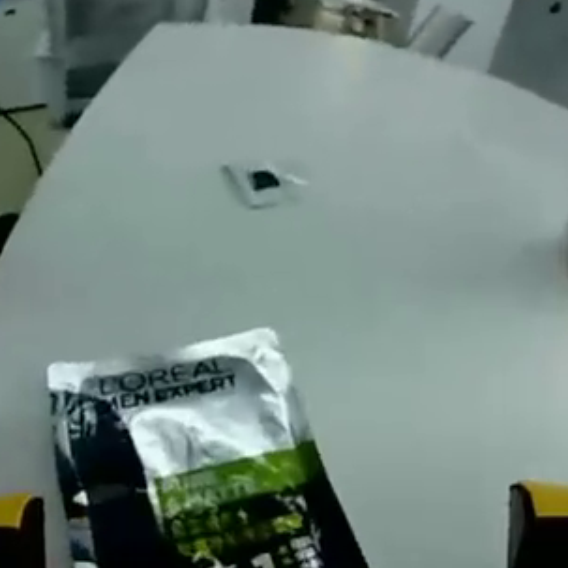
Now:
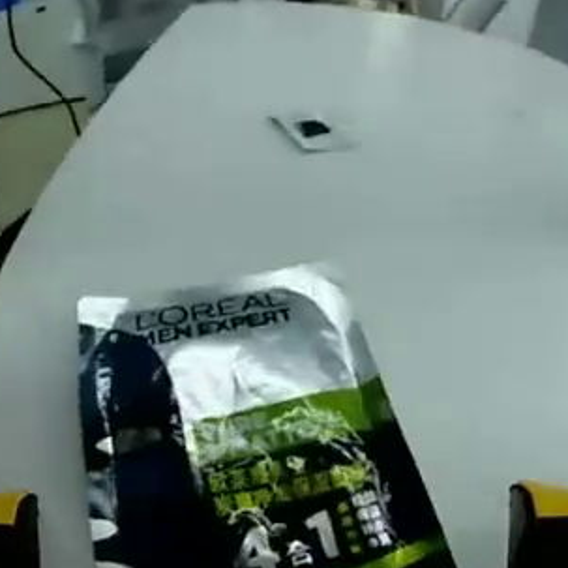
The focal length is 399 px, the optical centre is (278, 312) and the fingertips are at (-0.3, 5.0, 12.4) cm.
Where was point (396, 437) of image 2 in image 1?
[327, 490]
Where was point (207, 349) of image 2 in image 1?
[163, 414]
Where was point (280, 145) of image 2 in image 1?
[230, 199]
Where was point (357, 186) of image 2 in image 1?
[302, 244]
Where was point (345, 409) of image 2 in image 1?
[284, 467]
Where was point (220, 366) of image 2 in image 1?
[175, 429]
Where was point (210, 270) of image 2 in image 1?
[163, 336]
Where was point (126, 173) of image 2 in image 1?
[84, 227]
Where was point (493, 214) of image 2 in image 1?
[434, 269]
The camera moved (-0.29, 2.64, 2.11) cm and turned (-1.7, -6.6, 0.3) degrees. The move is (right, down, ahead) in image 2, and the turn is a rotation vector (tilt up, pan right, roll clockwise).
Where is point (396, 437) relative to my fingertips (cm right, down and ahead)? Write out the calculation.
Match in image 1: (327, 490)
Lens distortion: too large to triangulate
Depth ≈ 13.8 cm
Right of the camera ≈ 4.4 cm
Down from the camera ≈ 4.6 cm
From the fingertips = (right, down, depth) − fingertips = (4.4, 4.6, 13.8) − (-0.3, 5.0, 12.4) = (4.7, -0.4, 1.4) cm
Would closing now pinch that exact spot? maybe
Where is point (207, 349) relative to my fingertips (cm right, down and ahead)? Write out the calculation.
Match in image 1: (163, 414)
Lens distortion: too large to triangulate
Depth ≈ 15.7 cm
Right of the camera = (x − centre x) × depth / focal length = (207 − 278) × 15.7 / 399 = -2.8 cm
Down from the camera = (y − centre y) × depth / focal length = (349 − 312) × 15.7 / 399 = 1.5 cm
From the fingertips = (right, down, depth) − fingertips = (-2.8, 1.5, 15.7) − (-0.3, 5.0, 12.4) = (-2.5, -3.5, 3.3) cm
Would closing now pinch that exact spot? no
